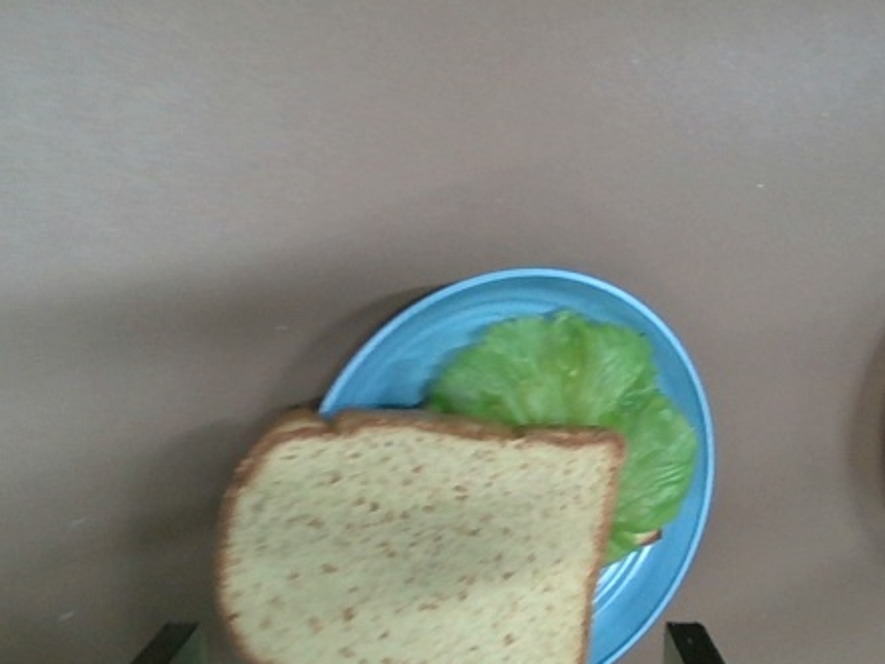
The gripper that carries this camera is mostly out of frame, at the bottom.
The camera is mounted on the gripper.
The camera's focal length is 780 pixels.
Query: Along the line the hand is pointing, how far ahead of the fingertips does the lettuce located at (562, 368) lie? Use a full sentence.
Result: Measured along the approach axis, the fingertips are short of the lettuce located at (562, 368) by 17.7 cm.
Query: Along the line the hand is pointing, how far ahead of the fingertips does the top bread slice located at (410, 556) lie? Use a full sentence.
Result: Measured along the approach axis, the fingertips are short of the top bread slice located at (410, 556) by 13.0 cm.
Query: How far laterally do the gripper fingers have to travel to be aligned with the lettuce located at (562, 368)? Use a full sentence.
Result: The left-right offset of the lettuce located at (562, 368) with respect to the end effector is 4.3 cm to the right.
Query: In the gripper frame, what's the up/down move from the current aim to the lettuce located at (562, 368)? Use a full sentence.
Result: In end-effector coordinates, the vertical delta from the gripper's pointing axis to the lettuce located at (562, 368) is 3.7 cm up.
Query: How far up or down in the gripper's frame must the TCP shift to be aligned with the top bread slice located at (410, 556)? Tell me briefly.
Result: Shift 3.0 cm down.
